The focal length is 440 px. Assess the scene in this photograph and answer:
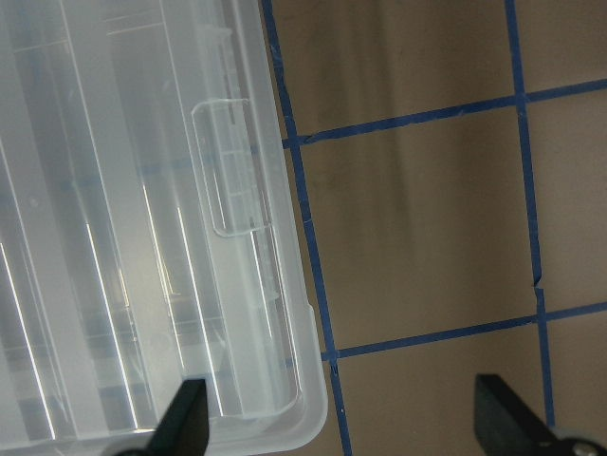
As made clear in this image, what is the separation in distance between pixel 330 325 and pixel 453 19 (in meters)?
0.344

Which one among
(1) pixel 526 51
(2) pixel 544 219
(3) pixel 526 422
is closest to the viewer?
(3) pixel 526 422

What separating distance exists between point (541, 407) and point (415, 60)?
41.7 centimetres

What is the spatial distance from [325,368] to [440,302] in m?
0.149

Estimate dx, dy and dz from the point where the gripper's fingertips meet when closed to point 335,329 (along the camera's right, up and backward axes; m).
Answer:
(0.022, -0.056, -0.335)

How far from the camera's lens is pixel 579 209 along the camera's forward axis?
473 mm

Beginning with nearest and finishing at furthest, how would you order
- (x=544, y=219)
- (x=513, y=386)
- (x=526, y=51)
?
1. (x=526, y=51)
2. (x=544, y=219)
3. (x=513, y=386)

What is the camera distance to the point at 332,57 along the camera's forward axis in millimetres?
445

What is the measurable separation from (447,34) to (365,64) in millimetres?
86

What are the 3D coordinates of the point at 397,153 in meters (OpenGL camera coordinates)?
(0.097, 0.078, -0.462)

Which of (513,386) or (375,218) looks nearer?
(375,218)

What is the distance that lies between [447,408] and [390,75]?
0.379 m

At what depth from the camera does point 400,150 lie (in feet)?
1.514

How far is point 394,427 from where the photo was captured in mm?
516

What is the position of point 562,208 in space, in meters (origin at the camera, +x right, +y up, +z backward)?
(0.276, 0.021, -0.473)

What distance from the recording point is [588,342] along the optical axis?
499 mm

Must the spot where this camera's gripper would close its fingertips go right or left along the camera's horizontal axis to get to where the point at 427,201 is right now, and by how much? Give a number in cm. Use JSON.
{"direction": "right", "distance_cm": 11.8}

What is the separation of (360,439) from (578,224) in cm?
34.3

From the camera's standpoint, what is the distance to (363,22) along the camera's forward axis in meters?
0.440

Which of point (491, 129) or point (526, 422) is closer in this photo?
point (526, 422)

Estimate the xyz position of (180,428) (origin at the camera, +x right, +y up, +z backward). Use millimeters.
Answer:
(-33, -53, -116)

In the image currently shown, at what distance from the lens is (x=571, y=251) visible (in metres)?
0.481

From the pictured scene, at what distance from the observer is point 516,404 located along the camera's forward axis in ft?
0.404

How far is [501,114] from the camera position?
1.496 ft

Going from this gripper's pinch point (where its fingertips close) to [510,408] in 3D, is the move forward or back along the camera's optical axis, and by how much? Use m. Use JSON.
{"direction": "back", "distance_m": 0.038}

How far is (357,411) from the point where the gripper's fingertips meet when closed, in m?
0.387

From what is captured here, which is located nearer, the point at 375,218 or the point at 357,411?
the point at 375,218
